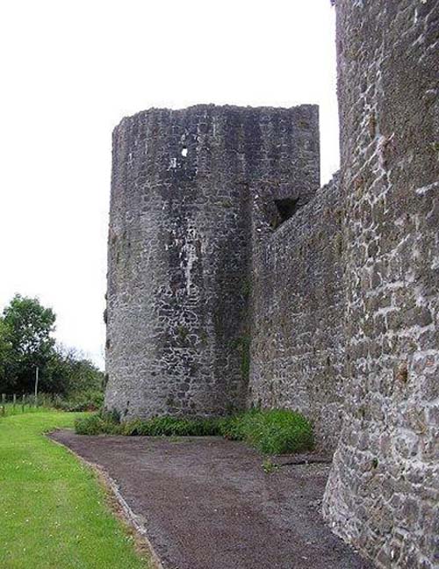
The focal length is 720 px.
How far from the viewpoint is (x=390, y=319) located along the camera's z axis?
6.67 metres

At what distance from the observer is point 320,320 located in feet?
46.7

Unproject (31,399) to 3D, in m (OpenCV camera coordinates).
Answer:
(-11.55, 7.03, 44.00)

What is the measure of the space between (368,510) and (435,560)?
4.97 feet

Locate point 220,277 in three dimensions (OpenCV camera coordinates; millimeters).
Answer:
(39, -195, 21188)

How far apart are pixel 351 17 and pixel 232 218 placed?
44.8 ft

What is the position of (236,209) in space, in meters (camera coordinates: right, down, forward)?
(0.52, -2.26, 21.62)

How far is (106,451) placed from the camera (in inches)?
631

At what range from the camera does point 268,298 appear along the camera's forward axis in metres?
18.3

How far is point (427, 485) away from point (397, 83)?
3.58m

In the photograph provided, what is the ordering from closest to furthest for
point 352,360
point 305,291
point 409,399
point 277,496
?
1. point 409,399
2. point 352,360
3. point 277,496
4. point 305,291

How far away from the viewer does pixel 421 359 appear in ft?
19.6

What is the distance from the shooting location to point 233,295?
2109 centimetres

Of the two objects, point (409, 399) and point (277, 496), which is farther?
point (277, 496)

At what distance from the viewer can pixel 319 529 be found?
26.1 feet

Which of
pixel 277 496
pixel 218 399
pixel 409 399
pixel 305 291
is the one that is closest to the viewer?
pixel 409 399

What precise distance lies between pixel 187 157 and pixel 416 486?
55.9 ft

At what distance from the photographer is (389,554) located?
6273mm

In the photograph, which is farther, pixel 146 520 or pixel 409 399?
pixel 146 520

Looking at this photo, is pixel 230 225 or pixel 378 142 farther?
pixel 230 225

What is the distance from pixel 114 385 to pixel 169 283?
3.78 meters

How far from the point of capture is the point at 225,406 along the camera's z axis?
808 inches

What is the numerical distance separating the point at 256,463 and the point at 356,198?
6.87m
